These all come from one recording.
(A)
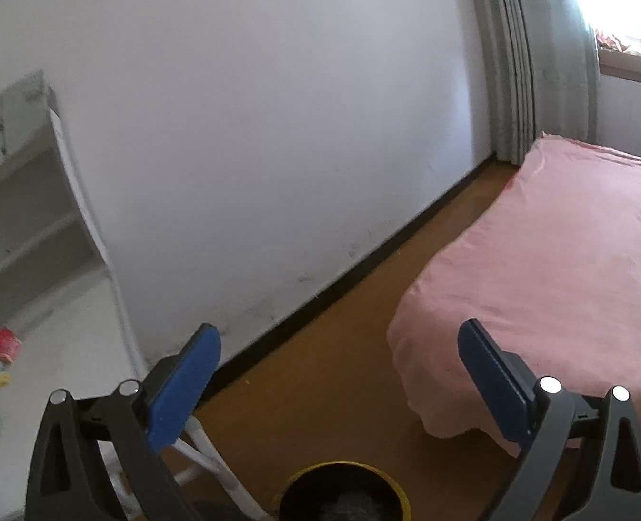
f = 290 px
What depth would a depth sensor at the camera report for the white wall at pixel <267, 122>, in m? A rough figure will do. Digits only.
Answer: 0.81
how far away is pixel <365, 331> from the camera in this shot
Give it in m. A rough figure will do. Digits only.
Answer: 1.00
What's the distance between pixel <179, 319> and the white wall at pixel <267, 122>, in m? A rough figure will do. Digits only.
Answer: 0.65
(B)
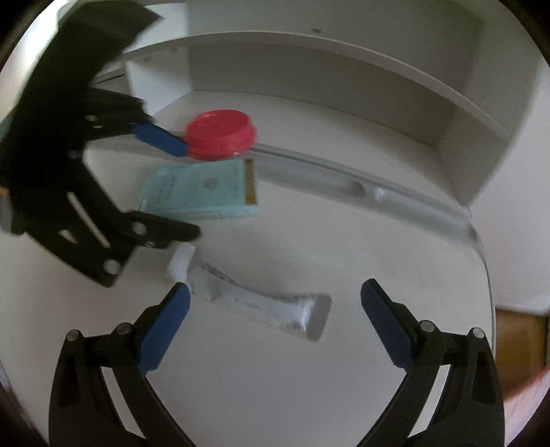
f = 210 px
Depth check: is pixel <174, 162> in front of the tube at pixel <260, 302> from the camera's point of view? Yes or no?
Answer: No
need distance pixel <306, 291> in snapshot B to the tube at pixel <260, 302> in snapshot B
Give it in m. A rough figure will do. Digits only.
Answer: 0.03
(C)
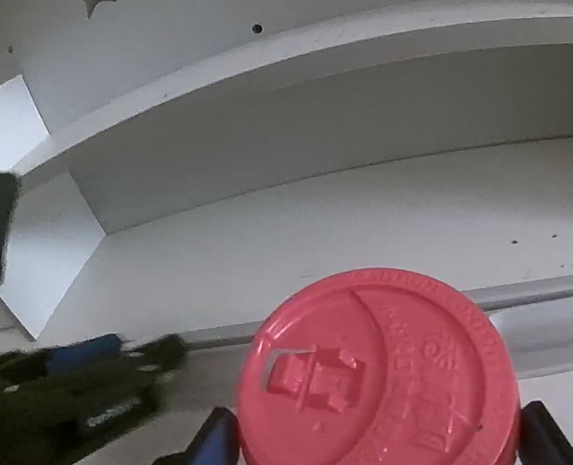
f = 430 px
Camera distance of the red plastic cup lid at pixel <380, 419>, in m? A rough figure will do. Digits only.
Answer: 0.09
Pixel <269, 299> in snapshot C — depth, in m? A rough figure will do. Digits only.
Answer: 0.24
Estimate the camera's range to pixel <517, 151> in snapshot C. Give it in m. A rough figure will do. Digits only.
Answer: 0.29
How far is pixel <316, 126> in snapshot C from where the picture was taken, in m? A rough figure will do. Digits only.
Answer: 0.33
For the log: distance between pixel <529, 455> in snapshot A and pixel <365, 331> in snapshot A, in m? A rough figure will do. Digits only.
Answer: 0.99
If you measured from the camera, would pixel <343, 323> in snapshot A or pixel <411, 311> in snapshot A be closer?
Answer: pixel <411, 311> in snapshot A
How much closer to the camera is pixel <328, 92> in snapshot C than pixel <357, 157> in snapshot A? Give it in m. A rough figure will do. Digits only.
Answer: 0.77
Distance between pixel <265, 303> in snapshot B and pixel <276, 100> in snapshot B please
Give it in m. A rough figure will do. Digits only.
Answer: 0.30
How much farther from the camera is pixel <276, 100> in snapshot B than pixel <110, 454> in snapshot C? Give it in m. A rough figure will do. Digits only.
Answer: 0.10
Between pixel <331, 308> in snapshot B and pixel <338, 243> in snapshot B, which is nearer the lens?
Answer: pixel <331, 308> in snapshot B
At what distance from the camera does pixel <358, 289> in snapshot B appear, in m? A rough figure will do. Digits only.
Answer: 0.12
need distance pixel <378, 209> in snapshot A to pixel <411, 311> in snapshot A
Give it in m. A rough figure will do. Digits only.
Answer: 0.83
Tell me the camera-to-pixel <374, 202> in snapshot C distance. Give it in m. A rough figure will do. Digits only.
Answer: 0.29
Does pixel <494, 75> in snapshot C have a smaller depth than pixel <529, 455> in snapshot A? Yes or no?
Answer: No
